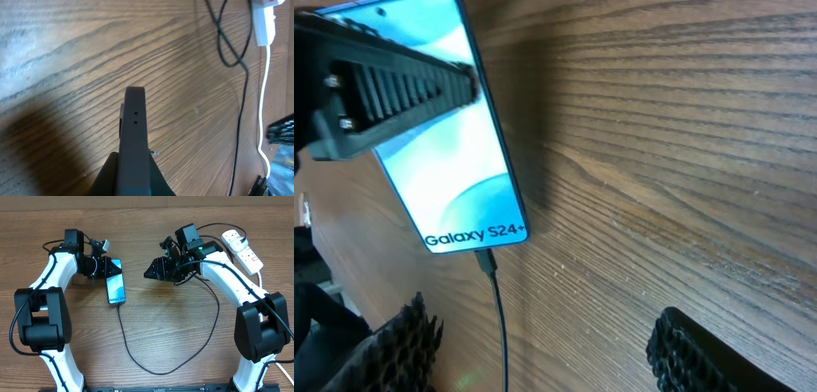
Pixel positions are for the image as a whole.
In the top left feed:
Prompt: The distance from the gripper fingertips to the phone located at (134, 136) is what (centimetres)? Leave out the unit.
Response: 2.0

